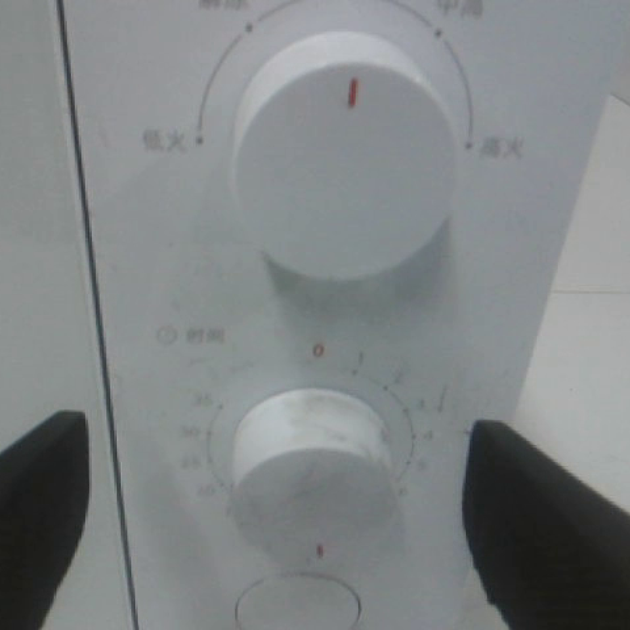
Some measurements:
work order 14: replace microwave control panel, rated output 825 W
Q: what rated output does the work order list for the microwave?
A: the work order lists a rated output of 825 W.
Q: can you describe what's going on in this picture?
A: it's a close-up of a pale appliance control panel, probably a microwave, with dials and grey chinese labels. dark, blurry gripper fingers poke in from the left and right edges, and there's a plain light surface behind on the right.
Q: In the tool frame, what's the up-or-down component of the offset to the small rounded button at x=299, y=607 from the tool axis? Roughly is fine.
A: down 0.07 metres
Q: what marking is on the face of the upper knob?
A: it has a short red line near its top edge.
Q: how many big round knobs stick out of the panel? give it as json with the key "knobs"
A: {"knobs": 2}
